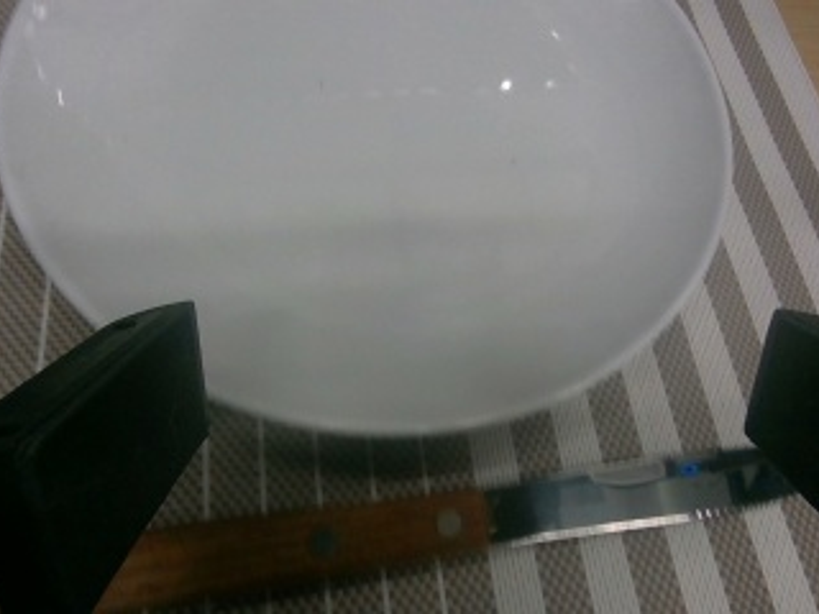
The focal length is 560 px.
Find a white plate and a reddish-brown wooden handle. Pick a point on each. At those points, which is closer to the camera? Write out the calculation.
White plate: pixel (415, 177), depth ≈ 16.4 cm
Reddish-brown wooden handle: pixel (241, 556), depth ≈ 11.4 cm
Compare the depths: 11.4 < 16.4
Closer: reddish-brown wooden handle
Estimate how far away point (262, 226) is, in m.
0.152
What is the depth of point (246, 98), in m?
0.166
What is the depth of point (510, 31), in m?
0.189
